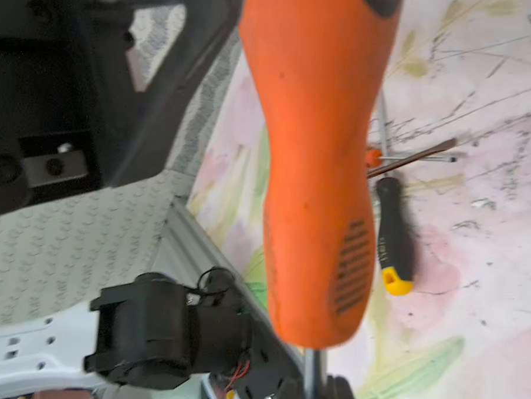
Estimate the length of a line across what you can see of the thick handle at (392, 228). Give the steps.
Actual size ~ 8.8 cm
Edge pixels: (387, 176), (400, 295)
Size in pixels = sqrt((400 - 387)**2 + (295 - 176)**2) = 120 px
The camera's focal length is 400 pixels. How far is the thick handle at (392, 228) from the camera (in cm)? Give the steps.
Distance from the camera = focal length * actual size / size in pixels = 400 * 8.8 / 120 = 29.3 cm
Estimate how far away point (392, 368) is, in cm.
30.3
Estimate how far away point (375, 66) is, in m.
0.066
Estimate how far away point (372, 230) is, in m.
0.074
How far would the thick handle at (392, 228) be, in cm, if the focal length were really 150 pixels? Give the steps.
Distance from the camera = focal length * actual size / size in pixels = 150 * 8.8 / 120 = 11.0 cm
